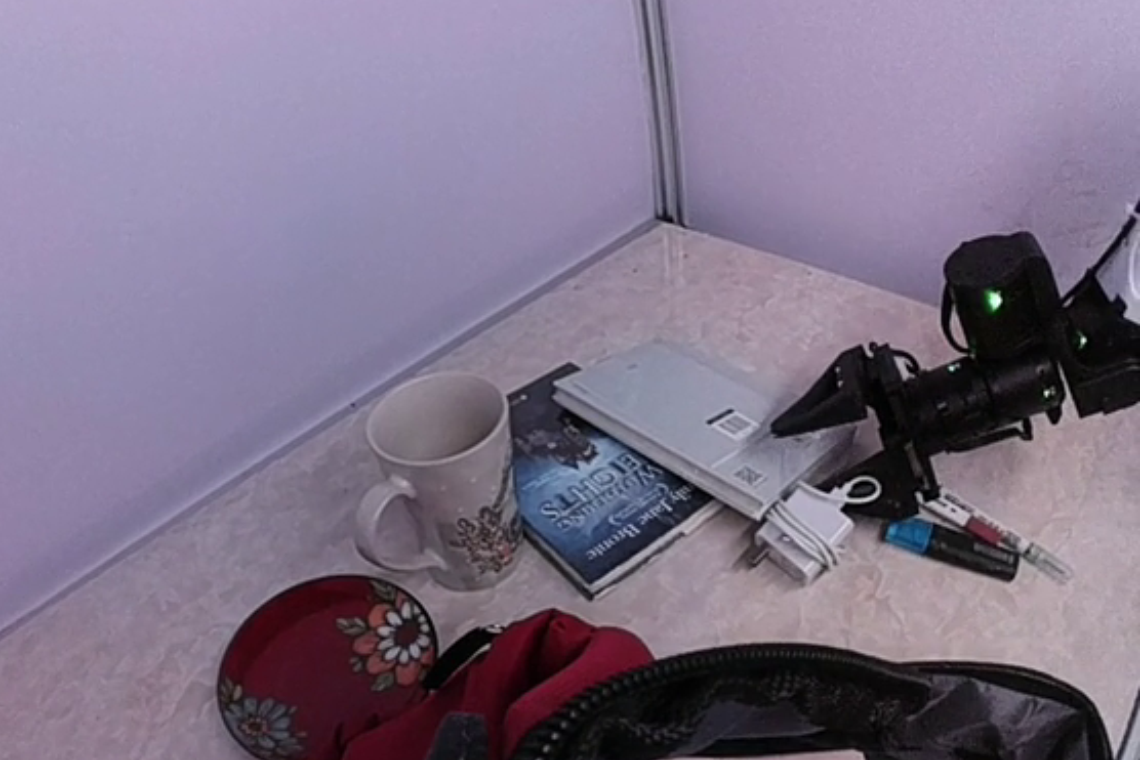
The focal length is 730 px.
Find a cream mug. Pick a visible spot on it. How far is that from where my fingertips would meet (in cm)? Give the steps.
Where the fingertips would meet: at (494, 739), depth ≈ 9.4 cm
Cream mug: at (439, 431), depth ≈ 50.4 cm
Forward = object depth − fingertip depth = 50.4 − 9.4 = 41.0 cm
Right of the fingertips ≈ -3.3 cm
Down from the fingertips ≈ -1.7 cm
Straight-line distance = √(forward² + right² + down²) = √(41.0² + (-3.3)² + (-1.7)²) = 41.2 cm
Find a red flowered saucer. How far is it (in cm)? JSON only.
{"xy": [341, 648], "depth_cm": 47.9}
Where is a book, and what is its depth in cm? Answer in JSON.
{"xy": [603, 509], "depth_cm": 52.8}
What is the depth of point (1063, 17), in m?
0.465
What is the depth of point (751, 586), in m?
0.464
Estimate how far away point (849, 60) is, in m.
0.679
